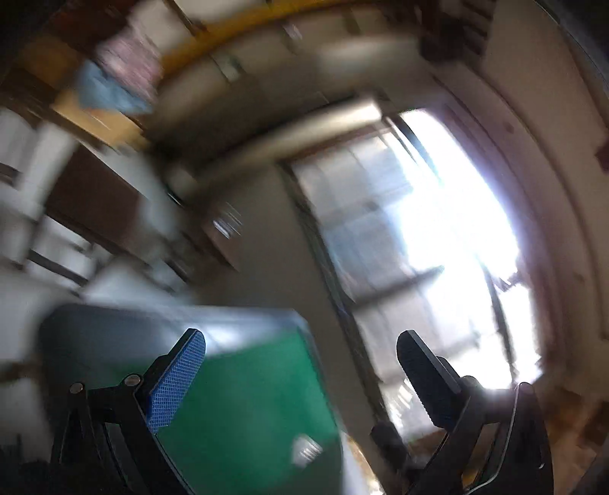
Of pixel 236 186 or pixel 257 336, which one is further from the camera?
pixel 236 186

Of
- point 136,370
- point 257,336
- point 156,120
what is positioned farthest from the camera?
point 156,120

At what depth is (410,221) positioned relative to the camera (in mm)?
1690

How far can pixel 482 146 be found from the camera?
4.609 feet

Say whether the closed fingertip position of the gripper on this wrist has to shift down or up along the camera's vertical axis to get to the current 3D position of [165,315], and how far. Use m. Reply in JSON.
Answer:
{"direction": "down", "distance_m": 0.048}

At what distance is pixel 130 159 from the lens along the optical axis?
127.1cm

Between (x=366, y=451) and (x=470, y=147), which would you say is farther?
(x=470, y=147)

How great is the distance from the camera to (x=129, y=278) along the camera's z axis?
3.421 feet

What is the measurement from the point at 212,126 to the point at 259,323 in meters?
1.601

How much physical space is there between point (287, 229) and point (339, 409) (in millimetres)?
1347

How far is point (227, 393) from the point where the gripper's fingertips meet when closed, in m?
0.313

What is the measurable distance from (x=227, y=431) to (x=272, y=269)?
54.68 inches

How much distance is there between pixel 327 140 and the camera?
1.809 meters

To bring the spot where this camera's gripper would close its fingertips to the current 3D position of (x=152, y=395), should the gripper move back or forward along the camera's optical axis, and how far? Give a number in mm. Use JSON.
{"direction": "back", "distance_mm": 73}

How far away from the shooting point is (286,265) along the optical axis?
5.378 feet

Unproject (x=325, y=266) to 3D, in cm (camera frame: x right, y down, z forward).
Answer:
(18.9, 3.4, 177.1)

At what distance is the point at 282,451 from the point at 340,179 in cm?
193.8

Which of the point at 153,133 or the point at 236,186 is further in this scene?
the point at 236,186

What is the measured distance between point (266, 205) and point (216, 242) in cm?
60.7

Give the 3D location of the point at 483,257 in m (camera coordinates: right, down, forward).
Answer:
(1.455, -0.037, 1.448)

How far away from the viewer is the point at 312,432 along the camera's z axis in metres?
0.537

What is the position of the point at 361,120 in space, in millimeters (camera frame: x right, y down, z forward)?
(482, -1115, 1559)

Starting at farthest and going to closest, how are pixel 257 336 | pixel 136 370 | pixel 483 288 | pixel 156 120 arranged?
pixel 483 288, pixel 156 120, pixel 257 336, pixel 136 370

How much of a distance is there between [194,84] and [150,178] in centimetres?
80.7

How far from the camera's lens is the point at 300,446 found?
43.7 centimetres

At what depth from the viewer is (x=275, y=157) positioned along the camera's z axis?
1.665 m

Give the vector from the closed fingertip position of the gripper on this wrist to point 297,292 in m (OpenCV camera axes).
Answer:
(-0.019, 0.173, 1.459)
